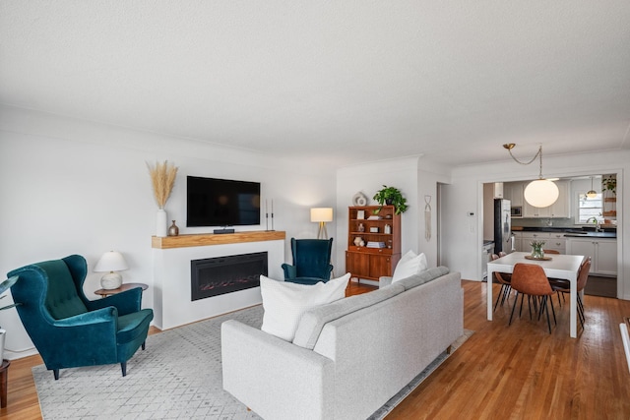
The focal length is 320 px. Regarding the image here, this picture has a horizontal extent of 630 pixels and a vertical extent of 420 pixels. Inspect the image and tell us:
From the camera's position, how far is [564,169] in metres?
5.37

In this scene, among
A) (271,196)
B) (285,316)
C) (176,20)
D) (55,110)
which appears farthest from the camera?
(271,196)

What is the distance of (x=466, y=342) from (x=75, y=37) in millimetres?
4062

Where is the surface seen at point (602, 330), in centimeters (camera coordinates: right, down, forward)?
(330, 139, 369)

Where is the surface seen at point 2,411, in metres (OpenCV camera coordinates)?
(-2.20, 1.42, 2.26)

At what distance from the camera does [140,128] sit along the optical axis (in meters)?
3.71

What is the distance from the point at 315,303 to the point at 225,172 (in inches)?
128

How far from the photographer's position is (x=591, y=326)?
3.86m

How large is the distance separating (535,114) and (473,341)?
239 cm

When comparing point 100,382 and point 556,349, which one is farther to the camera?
point 556,349

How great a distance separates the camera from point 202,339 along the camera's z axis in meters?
3.51

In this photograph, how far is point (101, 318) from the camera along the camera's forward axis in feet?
8.47

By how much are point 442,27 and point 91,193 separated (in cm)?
370

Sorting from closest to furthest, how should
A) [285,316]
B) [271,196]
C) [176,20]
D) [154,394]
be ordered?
[176,20] < [285,316] < [154,394] < [271,196]

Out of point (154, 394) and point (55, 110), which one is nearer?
point (154, 394)

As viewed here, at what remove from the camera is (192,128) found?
3719 millimetres

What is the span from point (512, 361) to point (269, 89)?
3.21 m

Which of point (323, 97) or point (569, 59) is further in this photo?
point (323, 97)

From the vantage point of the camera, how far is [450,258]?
6734 millimetres

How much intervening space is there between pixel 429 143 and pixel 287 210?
8.54 feet

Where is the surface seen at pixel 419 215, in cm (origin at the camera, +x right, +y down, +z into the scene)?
(185, 10, 567)

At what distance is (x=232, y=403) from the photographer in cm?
231

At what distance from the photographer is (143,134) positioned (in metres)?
3.90
